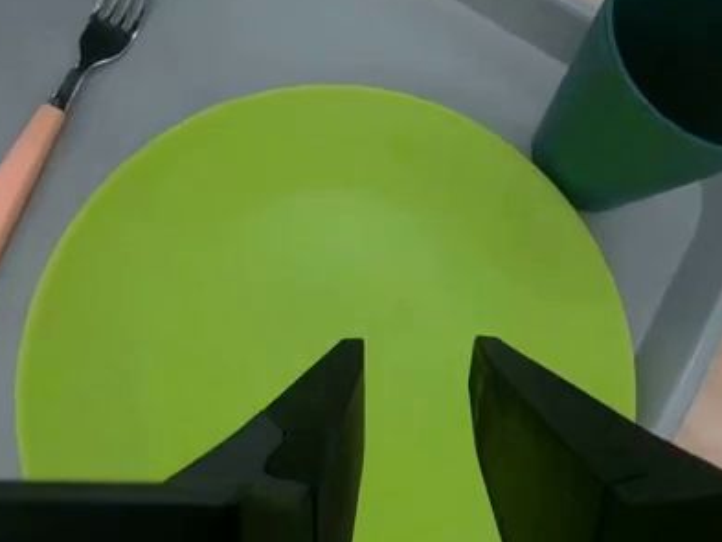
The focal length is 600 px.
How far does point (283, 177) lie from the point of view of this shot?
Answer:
25.8 cm.
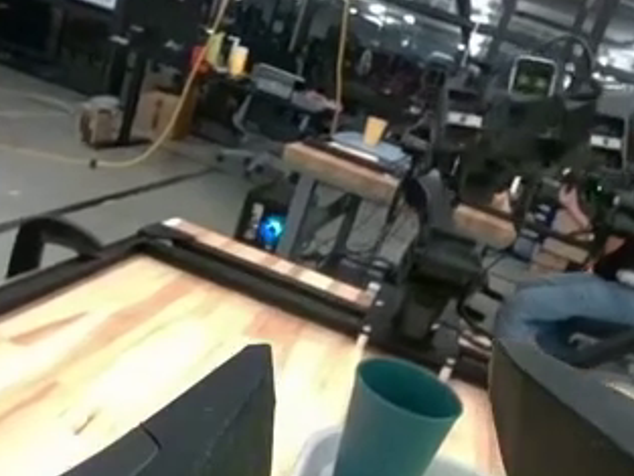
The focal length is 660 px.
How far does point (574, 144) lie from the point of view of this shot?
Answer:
60.3 cm.
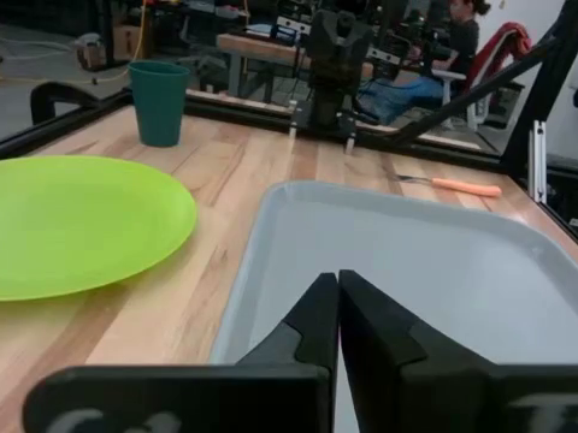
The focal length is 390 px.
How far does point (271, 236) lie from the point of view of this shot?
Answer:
39.8 cm.
